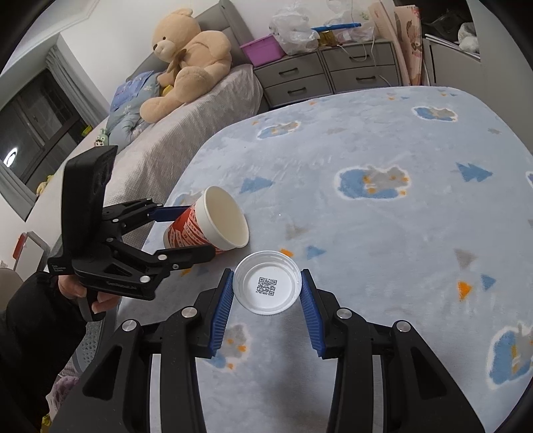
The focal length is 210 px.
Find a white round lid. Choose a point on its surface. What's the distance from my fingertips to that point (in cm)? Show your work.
Where the fingertips would meet: at (268, 279), depth ~ 12.9 cm
White round lid: at (267, 278), depth ~ 12.6 cm
Ahead = object depth - fingertip depth = 12.6 - 12.9 = -0.3 cm
Right of the fingertips ~ -0.1 cm
Down from the fingertips ~ -0.1 cm
Total distance = sqrt(ahead**2 + right**2 + down**2) = sqrt((-0.3)**2 + (-0.1)**2 + (-0.1)**2) = 0.3 cm
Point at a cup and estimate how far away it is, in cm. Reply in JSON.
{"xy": [215, 220], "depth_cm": 18.9}
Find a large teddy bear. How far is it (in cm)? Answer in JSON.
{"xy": [200, 54], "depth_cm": 94.1}
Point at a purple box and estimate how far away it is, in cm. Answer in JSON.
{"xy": [265, 50], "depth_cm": 95.7}
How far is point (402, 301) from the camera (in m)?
0.123
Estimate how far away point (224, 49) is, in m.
0.870
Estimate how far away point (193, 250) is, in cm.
16.7
